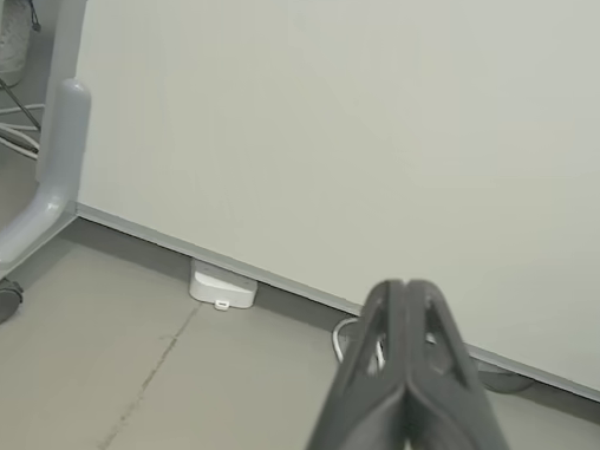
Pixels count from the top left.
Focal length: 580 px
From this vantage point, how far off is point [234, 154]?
Approximately 31.1 in.
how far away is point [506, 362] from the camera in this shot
33.9 in, roughly.
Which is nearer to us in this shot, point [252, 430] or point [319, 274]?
Looks like point [252, 430].
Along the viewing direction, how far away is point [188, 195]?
The camera is 32.9 in from point [188, 195].
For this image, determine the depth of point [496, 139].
The camera is 27.7 in from point [496, 139].
